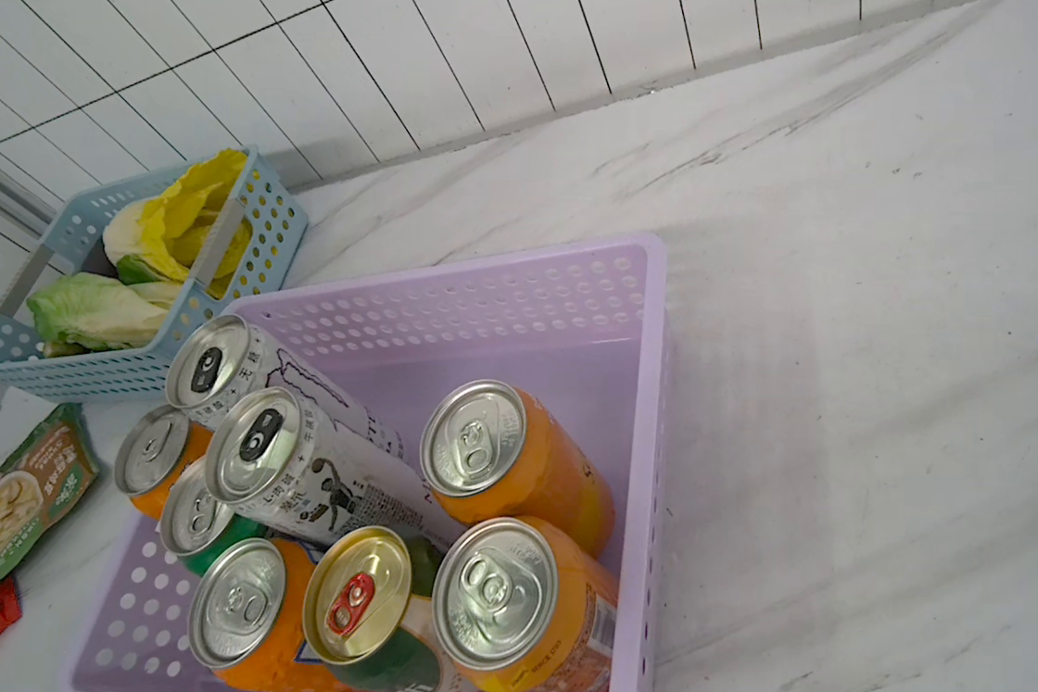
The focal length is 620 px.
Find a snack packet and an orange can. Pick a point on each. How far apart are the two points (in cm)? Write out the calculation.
Snack packet: pixel (30, 493), depth ≈ 57.0 cm
Orange can: pixel (525, 594), depth ≈ 23.9 cm
Difference across the image ≈ 48.4 cm
Depth difference = 57.0 - 23.9 = 33.1 cm
Distance = √(difference across the image² + depth difference²) = √(48.4² + 33.1²) = 58.6 cm
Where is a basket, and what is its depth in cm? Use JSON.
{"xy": [549, 320], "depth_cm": 41.9}
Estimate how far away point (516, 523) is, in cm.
25.3
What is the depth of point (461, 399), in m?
0.294
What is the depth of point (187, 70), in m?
0.591
